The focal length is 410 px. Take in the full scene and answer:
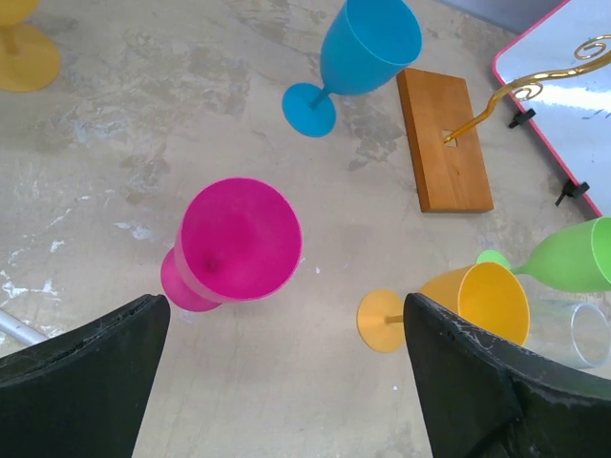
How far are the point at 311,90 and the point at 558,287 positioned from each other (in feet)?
1.263

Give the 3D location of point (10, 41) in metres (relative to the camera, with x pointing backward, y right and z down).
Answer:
(-0.369, -0.267, -0.170)

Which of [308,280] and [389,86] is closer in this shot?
[308,280]

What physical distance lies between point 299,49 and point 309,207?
218 mm

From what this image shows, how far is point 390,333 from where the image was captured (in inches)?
19.22

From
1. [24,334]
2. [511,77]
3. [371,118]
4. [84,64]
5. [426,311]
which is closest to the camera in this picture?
[426,311]

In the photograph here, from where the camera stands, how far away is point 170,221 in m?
0.415

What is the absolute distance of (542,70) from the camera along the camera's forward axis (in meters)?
0.648

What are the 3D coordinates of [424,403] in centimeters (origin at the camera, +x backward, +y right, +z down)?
(-12.3, 3.6, 5.3)

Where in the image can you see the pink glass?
(234,243)

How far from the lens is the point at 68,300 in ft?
1.182

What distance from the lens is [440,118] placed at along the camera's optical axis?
0.590 m

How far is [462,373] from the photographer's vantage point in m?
0.094

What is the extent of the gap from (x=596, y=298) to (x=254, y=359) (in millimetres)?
593

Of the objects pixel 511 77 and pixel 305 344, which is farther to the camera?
pixel 511 77

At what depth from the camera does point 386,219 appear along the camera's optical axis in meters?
0.529

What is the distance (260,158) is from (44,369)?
0.411 metres

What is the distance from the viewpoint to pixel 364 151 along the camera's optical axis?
542mm
